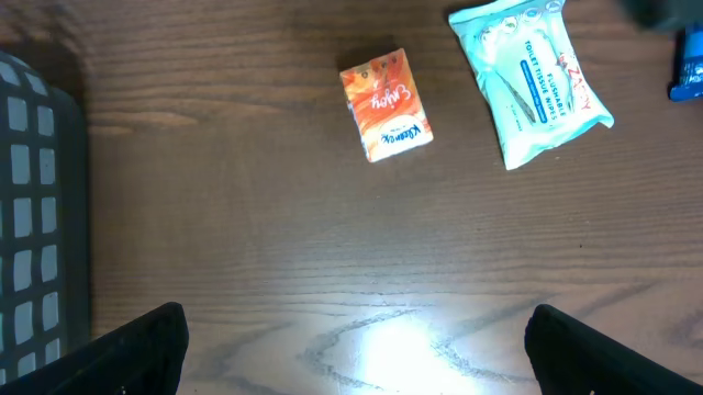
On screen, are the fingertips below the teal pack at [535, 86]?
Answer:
Yes
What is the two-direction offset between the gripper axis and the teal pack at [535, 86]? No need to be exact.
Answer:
Right: 15 cm and up: 3 cm
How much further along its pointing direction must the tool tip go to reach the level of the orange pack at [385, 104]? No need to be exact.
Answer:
About 20 cm
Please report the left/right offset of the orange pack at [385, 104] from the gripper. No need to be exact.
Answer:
Right: 2 cm
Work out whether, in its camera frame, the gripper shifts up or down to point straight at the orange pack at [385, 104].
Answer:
Up
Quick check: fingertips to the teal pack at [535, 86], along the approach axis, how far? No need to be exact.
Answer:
About 23 cm
